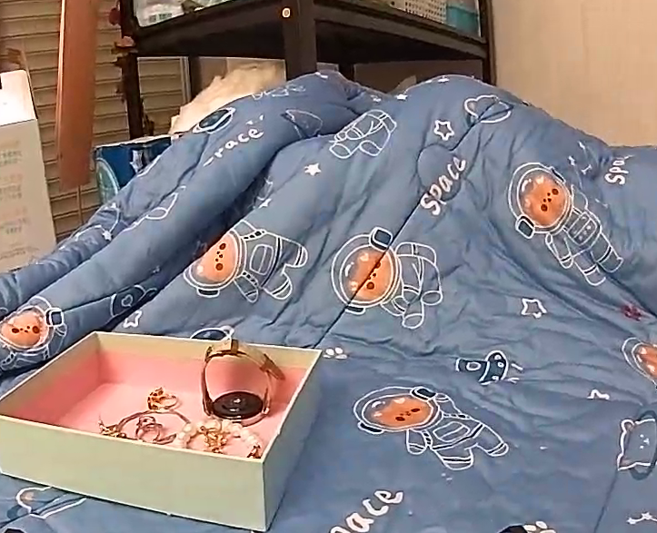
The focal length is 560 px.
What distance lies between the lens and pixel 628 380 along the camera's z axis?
17.27 inches

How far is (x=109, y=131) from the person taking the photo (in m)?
1.604

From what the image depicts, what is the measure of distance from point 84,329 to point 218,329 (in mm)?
129

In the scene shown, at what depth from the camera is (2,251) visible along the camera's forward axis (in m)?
0.680

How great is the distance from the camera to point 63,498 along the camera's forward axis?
0.298m

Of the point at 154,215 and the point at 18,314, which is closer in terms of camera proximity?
the point at 18,314

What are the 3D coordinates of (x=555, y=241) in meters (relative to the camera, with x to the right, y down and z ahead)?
(0.228, -0.033, 0.531)

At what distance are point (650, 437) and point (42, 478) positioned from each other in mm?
417

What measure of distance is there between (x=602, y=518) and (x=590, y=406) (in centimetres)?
13.1

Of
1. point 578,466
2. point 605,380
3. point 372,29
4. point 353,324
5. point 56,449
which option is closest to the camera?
point 56,449

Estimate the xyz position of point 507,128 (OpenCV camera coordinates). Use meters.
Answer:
(0.187, -0.148, 0.553)

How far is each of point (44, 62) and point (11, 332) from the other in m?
1.429

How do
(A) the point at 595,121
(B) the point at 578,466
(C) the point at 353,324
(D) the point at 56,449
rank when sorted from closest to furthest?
(D) the point at 56,449, (B) the point at 578,466, (C) the point at 353,324, (A) the point at 595,121

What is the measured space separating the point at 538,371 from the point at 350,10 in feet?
2.373

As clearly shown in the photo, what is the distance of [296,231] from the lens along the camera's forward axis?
1.714 ft

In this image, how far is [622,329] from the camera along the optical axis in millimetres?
501

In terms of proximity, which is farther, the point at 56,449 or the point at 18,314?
the point at 18,314

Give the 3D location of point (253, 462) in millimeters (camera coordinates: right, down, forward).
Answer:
(-38, 99, 270)

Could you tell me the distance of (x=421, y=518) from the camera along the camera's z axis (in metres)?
0.290

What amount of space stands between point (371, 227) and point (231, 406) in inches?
8.69

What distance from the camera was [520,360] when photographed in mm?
479

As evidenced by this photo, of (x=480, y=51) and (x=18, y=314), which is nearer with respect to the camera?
(x=18, y=314)

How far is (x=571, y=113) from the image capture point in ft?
4.355
